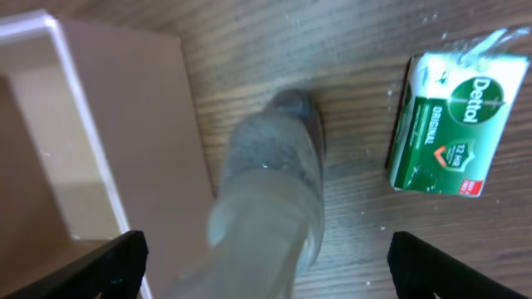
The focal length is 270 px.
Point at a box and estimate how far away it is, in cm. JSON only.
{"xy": [460, 91], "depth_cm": 15.6}
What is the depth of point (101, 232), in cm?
29.0
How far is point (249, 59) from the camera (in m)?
0.20
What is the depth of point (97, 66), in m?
0.13
